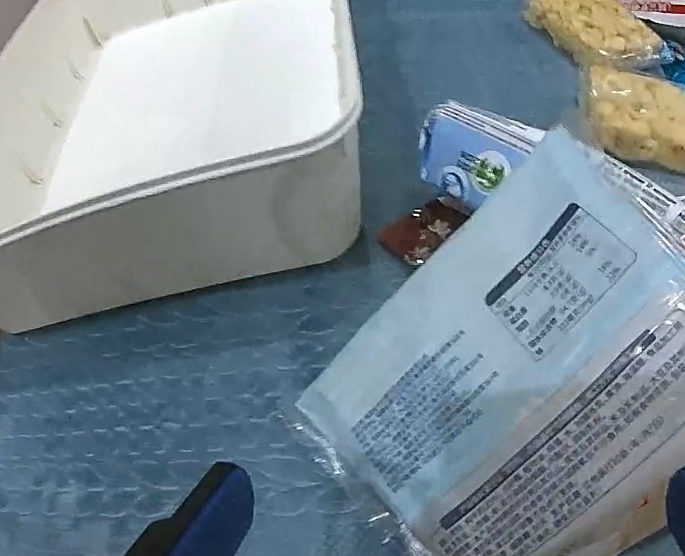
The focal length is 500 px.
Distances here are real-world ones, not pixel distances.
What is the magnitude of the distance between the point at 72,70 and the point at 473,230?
1.246 ft

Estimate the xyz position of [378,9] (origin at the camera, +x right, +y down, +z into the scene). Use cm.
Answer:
(1.7, -20.8, 34.4)

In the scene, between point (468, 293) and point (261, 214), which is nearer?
point (468, 293)

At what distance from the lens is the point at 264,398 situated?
20.6 centimetres

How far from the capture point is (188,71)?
0.339m

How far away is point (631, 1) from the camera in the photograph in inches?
11.31

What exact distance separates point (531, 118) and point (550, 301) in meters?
0.170

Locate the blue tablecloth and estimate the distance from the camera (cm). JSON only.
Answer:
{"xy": [135, 427], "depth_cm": 21.0}

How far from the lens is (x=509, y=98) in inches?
10.82

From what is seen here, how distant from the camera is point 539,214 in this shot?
148 millimetres

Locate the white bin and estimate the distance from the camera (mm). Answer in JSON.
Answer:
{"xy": [152, 233], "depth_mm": 186}

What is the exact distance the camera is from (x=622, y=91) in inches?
9.21

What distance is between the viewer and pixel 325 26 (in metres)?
0.340

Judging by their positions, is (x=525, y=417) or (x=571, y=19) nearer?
(x=525, y=417)

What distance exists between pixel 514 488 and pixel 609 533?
32 millimetres

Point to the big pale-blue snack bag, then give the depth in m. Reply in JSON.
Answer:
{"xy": [538, 346], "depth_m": 0.134}

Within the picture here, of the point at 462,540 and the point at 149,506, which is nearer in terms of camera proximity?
the point at 462,540

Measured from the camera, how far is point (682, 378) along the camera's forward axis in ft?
0.330

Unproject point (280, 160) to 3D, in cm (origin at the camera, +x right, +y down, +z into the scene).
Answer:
(-2.1, -3.9, 16.0)

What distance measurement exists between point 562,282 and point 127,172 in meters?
0.270
